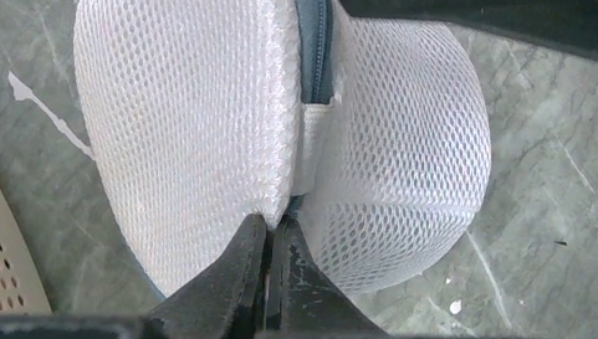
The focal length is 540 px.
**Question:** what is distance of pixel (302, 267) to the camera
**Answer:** 10.3 cm or so.

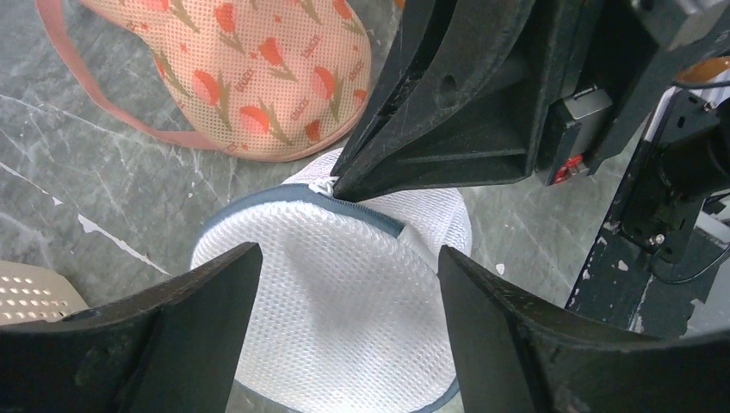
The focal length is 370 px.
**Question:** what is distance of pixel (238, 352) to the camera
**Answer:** 12.4 cm or so.

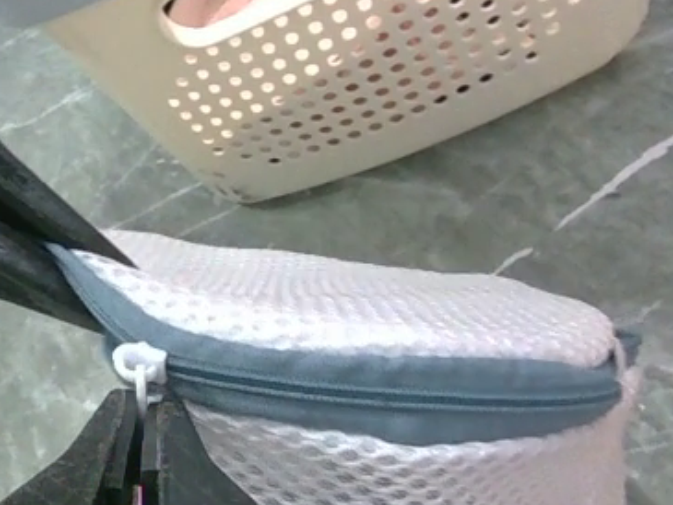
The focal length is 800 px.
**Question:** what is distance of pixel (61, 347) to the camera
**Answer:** 45.4 cm or so.

